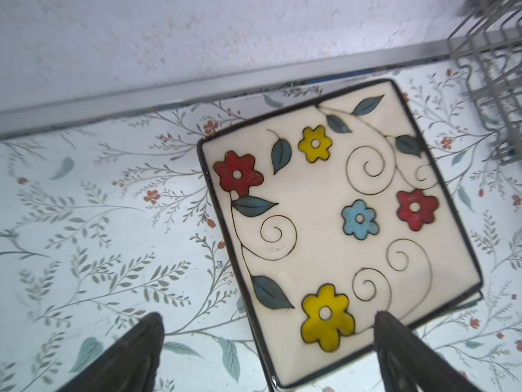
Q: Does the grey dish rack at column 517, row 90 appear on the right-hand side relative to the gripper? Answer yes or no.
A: Yes
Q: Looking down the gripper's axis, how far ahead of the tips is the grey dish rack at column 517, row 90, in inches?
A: 10.1 inches or so.
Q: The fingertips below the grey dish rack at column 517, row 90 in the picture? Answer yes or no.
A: Yes.
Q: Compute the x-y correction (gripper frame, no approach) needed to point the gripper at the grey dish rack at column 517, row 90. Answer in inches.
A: The gripper should go 13.0 inches to the right and 2.9 inches up.
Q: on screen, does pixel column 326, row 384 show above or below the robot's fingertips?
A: Pixel column 326, row 384 appears below the robot's fingertips in the photo.
